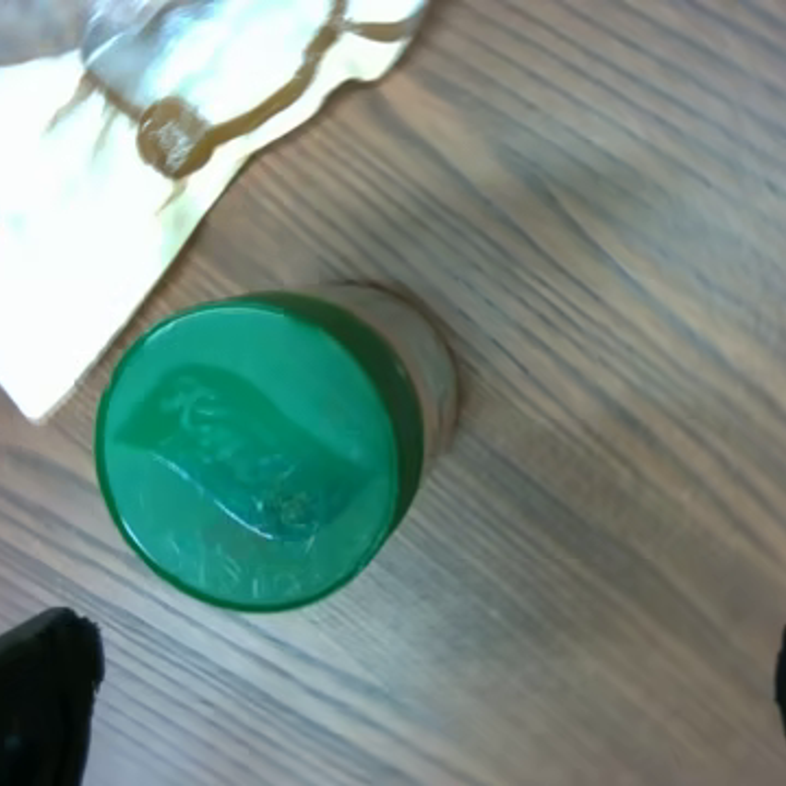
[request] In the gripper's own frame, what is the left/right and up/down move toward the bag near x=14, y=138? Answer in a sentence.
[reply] To center the bag near x=14, y=138 on the tool axis, the gripper moves 12.1 centimeters to the left and 5.4 centimeters up.
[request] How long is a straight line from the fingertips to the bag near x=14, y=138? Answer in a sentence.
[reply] The bag near x=14, y=138 sits 18.7 centimeters from the gripper's fingertips.
